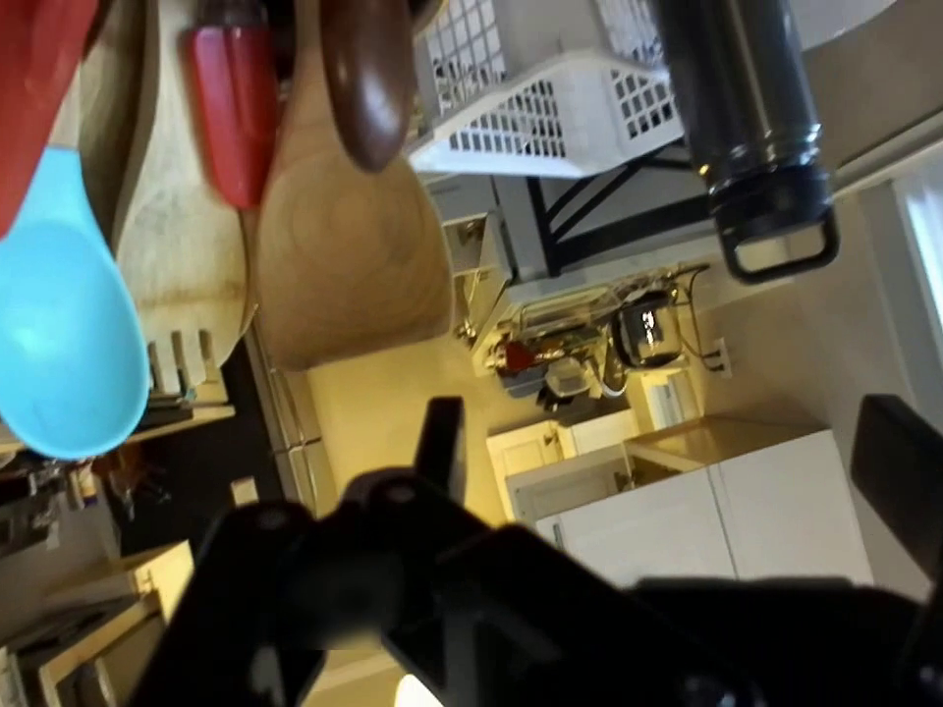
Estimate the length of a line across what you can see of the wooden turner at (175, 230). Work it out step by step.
Real span: about 12.7 cm
Endpoints: (143, 63), (204, 379)
Span in pixels = sqrt((204 - 143)^2 + (379 - 63)^2) = 322 px
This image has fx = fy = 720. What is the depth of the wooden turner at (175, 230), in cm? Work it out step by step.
Depth = focal length * real span / span in pixels = 720 * 12.7 / 322 = 28.4 cm
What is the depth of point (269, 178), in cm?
29.5
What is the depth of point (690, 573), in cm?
167.3
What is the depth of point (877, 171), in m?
1.281
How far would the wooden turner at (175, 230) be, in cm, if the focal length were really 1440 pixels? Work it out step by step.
Depth = focal length * real span / span in pixels = 1440 * 12.7 / 322 = 56.8 cm
